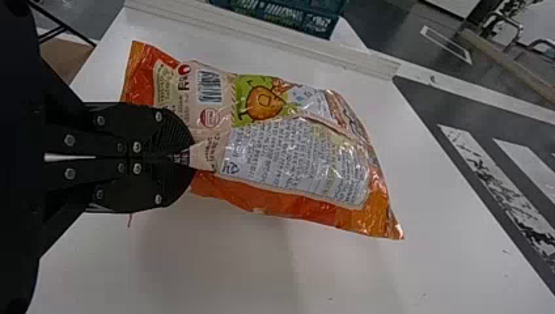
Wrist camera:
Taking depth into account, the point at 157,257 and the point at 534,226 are 252 centimetres apart.
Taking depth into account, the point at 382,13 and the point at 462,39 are 264 centimetres apart.
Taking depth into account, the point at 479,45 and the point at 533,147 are 484 centimetres apart.
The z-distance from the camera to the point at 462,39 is 666 centimetres.
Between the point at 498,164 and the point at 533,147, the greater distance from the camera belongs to the point at 533,147.
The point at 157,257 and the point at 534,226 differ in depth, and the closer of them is the point at 157,257.
